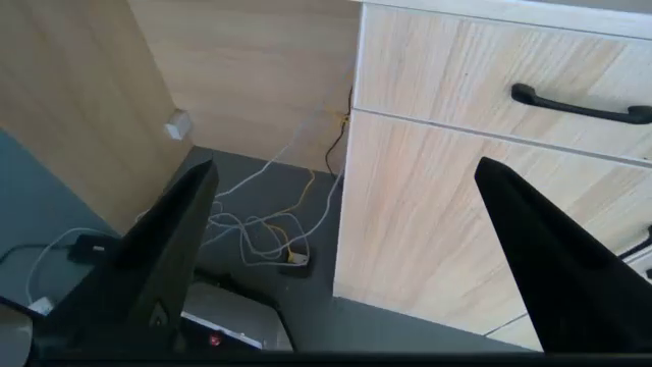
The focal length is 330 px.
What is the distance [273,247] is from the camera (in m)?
1.21

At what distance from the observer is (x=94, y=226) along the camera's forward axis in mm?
1263

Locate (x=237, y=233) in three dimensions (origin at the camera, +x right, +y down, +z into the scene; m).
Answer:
(-0.324, 0.184, 1.242)

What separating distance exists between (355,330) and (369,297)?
0.16m

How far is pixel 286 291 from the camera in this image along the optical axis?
44.43 inches

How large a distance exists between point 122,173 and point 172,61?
1.336 ft

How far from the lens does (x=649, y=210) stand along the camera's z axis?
1.219 ft

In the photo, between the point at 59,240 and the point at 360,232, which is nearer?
the point at 360,232

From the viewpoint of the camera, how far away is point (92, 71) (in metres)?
0.91

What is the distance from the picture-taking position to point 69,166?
2.986 ft

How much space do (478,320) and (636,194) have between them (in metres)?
0.64

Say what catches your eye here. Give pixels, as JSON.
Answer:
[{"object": "black handle", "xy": [581, 107]}]

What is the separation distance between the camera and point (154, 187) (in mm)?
1270

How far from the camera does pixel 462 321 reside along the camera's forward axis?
36.38 inches

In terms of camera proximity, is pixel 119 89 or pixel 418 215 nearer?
pixel 418 215

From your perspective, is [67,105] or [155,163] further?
[155,163]

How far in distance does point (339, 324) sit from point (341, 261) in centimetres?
39.3

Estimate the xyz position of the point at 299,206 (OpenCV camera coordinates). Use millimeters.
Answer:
(-100, 84, 1285)
